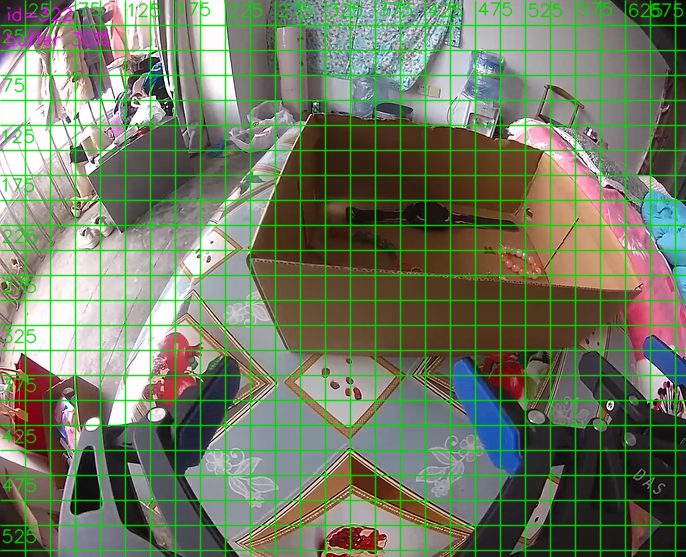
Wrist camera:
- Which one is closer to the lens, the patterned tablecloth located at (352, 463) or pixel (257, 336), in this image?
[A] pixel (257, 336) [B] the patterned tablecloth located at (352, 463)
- [B]
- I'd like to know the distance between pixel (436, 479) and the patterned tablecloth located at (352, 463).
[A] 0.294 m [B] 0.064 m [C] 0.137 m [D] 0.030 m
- [B]
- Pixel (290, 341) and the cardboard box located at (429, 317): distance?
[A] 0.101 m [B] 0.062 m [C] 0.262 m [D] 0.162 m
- [A]
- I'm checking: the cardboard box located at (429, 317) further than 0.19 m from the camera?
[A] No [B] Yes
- [A]
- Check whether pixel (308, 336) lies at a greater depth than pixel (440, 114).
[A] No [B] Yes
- [A]
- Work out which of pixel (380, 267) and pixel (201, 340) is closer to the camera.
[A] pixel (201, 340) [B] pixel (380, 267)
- [A]
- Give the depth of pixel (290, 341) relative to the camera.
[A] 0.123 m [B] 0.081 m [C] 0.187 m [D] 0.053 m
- [C]
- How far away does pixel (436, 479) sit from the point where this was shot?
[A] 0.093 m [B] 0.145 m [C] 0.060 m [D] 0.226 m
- [B]
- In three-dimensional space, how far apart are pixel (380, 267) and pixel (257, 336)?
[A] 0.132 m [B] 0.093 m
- [A]
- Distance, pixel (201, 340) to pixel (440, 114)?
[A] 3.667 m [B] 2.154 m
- [B]
